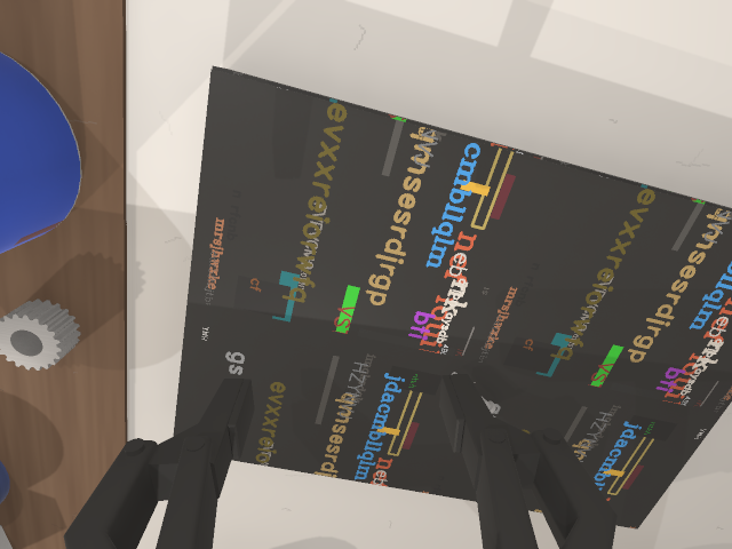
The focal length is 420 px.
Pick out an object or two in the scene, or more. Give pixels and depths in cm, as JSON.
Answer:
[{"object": "gear", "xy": [42, 324], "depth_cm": 17.8}, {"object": "book", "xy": [437, 283], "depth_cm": 17.0}]

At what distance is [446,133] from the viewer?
14.8 cm

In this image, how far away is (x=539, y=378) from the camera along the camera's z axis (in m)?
0.19

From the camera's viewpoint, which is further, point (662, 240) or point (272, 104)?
point (662, 240)

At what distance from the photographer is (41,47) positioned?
149 millimetres

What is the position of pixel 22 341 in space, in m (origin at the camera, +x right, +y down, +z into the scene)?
(-0.152, 0.030, 0.186)

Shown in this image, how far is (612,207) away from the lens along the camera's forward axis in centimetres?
15.9

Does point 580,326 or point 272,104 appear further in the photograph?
point 580,326

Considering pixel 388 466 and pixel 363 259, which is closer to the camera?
pixel 363 259

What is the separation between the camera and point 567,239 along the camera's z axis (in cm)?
16.3

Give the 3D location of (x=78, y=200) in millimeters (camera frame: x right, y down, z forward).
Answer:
(-117, -30, 171)

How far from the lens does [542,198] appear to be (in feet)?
0.52

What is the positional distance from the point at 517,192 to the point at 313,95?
0.08 m

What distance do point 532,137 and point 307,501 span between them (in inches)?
8.85

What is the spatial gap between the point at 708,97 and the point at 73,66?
0.781ft

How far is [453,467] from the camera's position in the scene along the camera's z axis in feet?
0.69

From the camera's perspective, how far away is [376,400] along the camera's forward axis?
19.2cm

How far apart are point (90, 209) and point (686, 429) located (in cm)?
28.7
